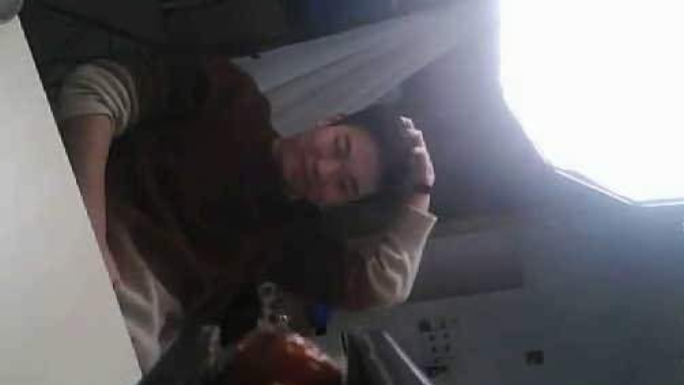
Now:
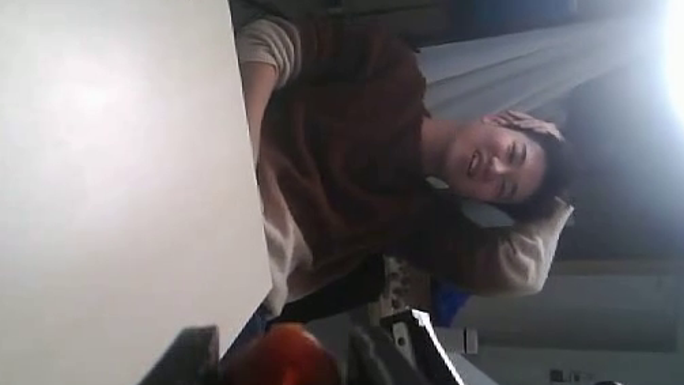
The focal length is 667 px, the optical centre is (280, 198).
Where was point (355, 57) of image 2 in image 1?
[195, 92]
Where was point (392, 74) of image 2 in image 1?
[235, 104]
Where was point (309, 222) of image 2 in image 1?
[172, 273]
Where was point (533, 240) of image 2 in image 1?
[400, 254]
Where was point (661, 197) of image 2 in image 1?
[494, 160]
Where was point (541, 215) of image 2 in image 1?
[399, 227]
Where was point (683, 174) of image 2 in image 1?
[510, 137]
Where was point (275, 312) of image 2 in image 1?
hidden
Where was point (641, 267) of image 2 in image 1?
[485, 222]
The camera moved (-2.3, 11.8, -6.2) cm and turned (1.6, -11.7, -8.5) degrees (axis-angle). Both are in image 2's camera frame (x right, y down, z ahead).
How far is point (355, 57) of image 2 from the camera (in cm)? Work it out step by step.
Same point in image 1: (195, 92)
Lens distortion: small
Without the rotation = (195, 92) rotated by (-1.6, 11.7, 8.5) degrees = (346, 110)
Disparity in y = 110 - 57 = 53 px
Pixels from centre = 110 - 198 = -88 px
Depth = (focal length · move down - pixels from centre · move ahead) / disparity = (667 · 11.8 - (-88) · (-6.2)) / 53 = (7870.6 - 545.6) / 53 = 7325 / 53 = 138.2 cm
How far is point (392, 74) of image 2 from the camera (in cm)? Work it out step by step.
Same point in image 1: (235, 104)
Lens distortion: small
Without the rotation = (235, 104) rotated by (-1.6, 11.7, 8.5) degrees = (384, 127)
Disparity in y = 127 - 74 = 53 px
Pixels from centre = 127 - 198 = -71 px
Depth = (focal length · move down - pixels from centre · move ahead) / disparity = (667 · 11.8 - (-71) · (-6.2)) / 53 = (7870.6 - 440.2) / 53 = 7430.4 / 53 = 140.2 cm
